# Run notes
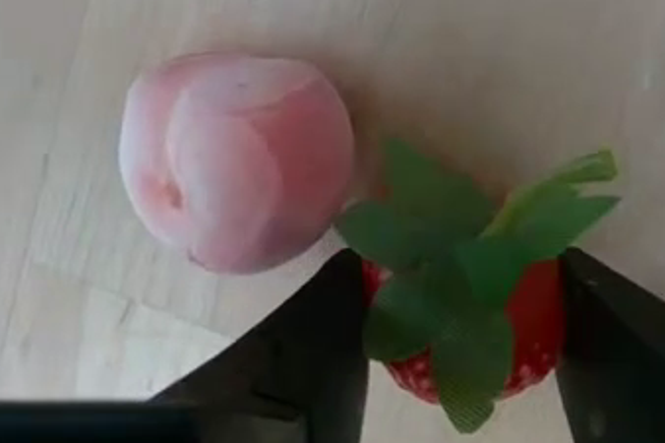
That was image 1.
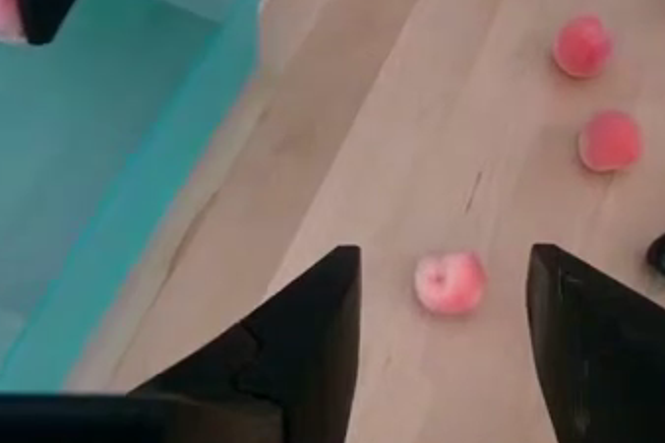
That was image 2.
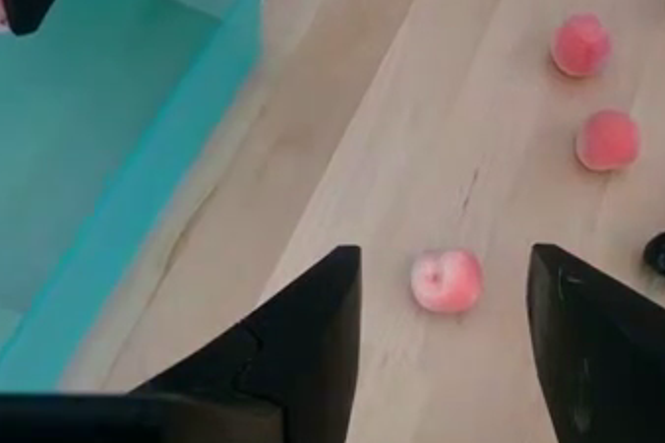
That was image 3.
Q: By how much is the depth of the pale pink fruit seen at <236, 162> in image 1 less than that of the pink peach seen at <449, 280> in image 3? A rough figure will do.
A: 21 cm
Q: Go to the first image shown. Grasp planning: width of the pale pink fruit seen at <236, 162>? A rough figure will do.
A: ~3 cm
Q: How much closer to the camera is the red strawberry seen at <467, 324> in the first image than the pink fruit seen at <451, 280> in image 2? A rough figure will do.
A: 20 cm
